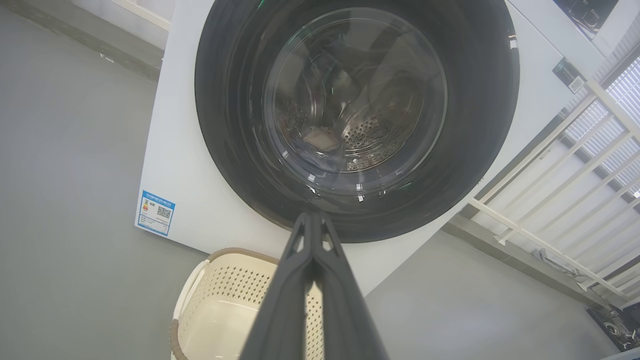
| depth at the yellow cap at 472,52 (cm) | no yellow cap in view |
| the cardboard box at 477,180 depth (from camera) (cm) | not in this picture |
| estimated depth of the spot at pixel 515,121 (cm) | 39.2 |
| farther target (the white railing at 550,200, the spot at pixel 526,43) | white railing at 550,200 |
